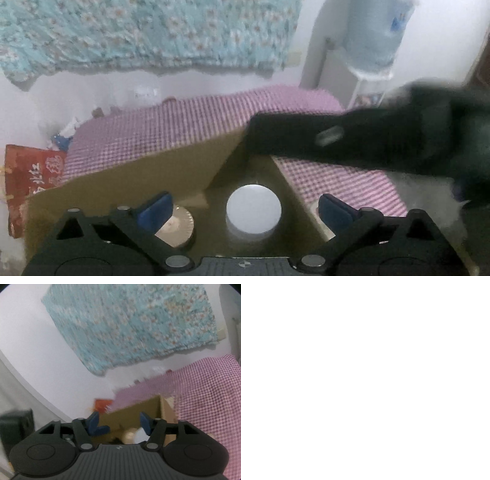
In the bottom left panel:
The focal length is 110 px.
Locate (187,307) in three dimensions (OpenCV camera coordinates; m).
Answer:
(0.437, -0.497, 0.469)

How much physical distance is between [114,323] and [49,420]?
1.02 metres

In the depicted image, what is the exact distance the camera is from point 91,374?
1059 mm

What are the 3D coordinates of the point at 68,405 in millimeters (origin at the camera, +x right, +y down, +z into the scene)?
(-406, 161, 794)

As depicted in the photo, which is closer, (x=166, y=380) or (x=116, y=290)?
(x=166, y=380)

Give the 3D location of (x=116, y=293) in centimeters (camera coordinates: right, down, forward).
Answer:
(-2.0, -60.2, 54.4)

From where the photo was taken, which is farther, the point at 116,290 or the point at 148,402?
the point at 116,290

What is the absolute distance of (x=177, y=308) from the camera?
504 mm

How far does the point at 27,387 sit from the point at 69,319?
0.66 meters

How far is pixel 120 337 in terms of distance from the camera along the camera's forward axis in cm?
78.4

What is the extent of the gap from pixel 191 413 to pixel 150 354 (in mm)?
658

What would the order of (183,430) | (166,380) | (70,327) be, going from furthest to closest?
1. (70,327)
2. (166,380)
3. (183,430)

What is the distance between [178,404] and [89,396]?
2.676ft

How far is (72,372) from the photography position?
0.91 meters

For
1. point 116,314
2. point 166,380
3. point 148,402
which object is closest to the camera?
point 148,402

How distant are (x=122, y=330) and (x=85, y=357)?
450 mm

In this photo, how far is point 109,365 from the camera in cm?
102.0

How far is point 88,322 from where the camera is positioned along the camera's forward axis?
74.2 cm

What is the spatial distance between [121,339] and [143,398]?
555 millimetres

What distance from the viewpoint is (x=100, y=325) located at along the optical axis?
741mm

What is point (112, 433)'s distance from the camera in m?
0.39

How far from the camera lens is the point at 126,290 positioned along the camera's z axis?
1.686 ft

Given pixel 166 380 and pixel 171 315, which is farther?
pixel 171 315
